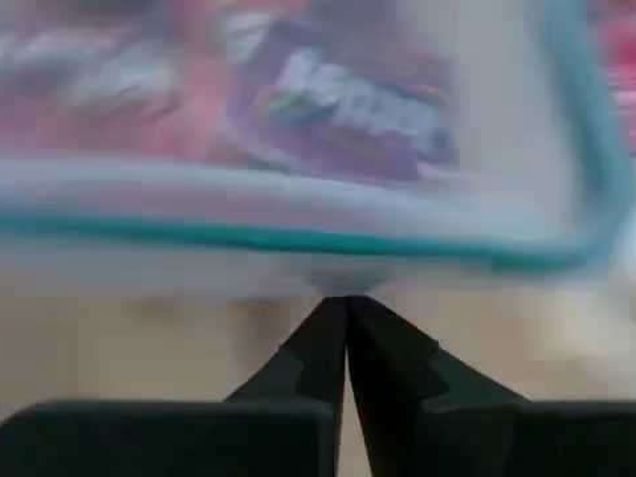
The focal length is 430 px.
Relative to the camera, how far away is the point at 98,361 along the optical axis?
13.7 cm

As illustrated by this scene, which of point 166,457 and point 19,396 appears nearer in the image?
point 166,457

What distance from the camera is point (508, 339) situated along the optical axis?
7.20 inches

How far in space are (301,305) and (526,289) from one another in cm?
10.4

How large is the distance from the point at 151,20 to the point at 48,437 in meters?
0.17

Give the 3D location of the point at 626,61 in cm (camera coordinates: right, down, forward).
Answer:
(17.9, -10.3, 25.1)

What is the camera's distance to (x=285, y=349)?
0.07 metres

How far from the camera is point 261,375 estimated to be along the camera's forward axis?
6.3cm

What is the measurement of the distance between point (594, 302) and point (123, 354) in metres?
0.20

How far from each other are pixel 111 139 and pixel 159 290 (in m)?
0.06

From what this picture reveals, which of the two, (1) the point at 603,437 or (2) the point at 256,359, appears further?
(2) the point at 256,359

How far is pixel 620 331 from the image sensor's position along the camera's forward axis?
0.20m

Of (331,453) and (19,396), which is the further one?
(19,396)

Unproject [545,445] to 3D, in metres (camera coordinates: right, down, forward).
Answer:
(0.019, 0.017, 0.035)

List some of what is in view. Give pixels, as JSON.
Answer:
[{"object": "purple-red wrapper", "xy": [359, 98]}]

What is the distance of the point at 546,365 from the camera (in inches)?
7.27

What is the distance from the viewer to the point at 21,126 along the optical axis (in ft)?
0.46

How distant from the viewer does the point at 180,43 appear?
0.544 feet
